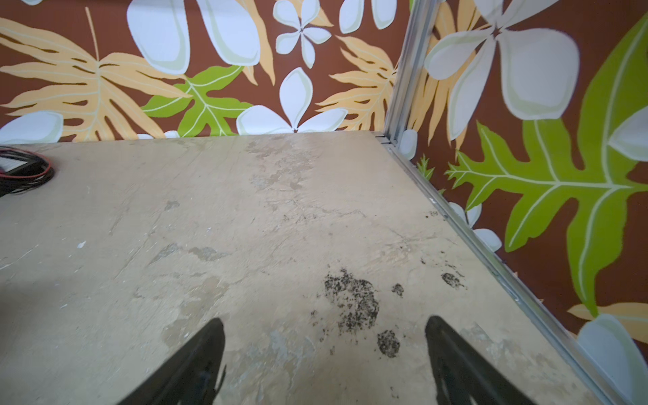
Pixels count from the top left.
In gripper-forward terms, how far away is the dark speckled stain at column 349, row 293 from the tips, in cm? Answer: 9.3 centimeters
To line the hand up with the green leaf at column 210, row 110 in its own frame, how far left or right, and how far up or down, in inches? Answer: 8.5 inches left / 1.6 inches up
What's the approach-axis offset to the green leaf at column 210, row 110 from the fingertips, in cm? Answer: 39.2 centimeters
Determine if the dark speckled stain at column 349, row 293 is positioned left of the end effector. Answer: No
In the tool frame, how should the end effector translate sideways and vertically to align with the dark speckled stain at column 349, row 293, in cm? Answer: 2.4 centimeters right / 7.9 centimeters down
